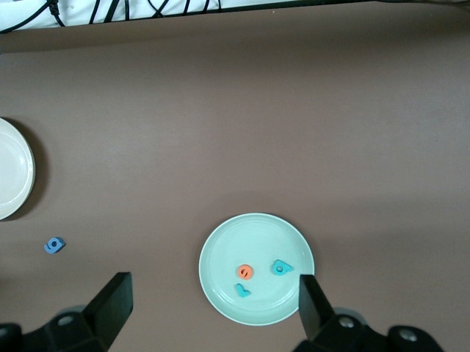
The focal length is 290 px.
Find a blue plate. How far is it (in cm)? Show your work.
Location: (258, 241)
Edge pixels: (231, 319), (277, 217)
Span in the image = sqrt((277 - 231)^2 + (319 - 217)^2) = 112 px
Physical span ≈ 19.8 cm
Depth = focal length * physical span / span in the image = 290 * 19.8 / 112 = 51.3 cm
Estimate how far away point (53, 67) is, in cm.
51.8
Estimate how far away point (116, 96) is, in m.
0.513
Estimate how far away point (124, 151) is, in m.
0.517
